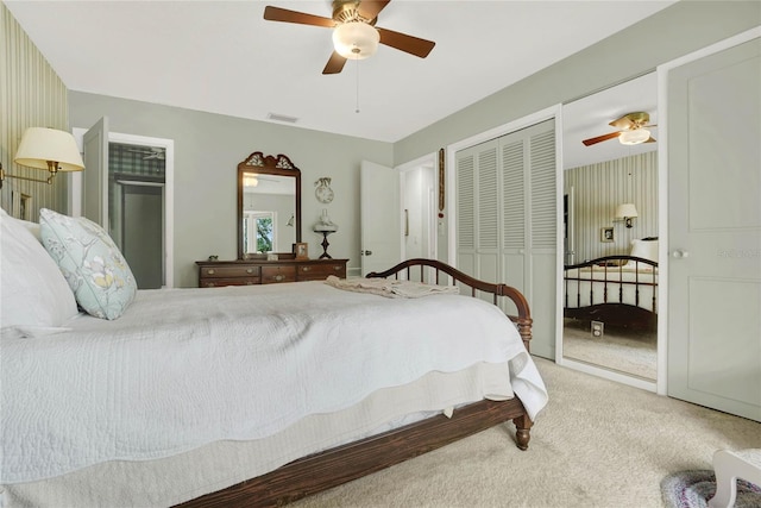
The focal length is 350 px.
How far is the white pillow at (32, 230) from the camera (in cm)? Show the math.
Edges: (18, 219), (41, 241)
Actual size ≈ 12.5 cm
Apparent size = √((41 - 18)² + (241 - 219)²) = 32 px
Distance = focal length · actual size / apparent size = 350 · 12.5 / 32 = 136.7 cm
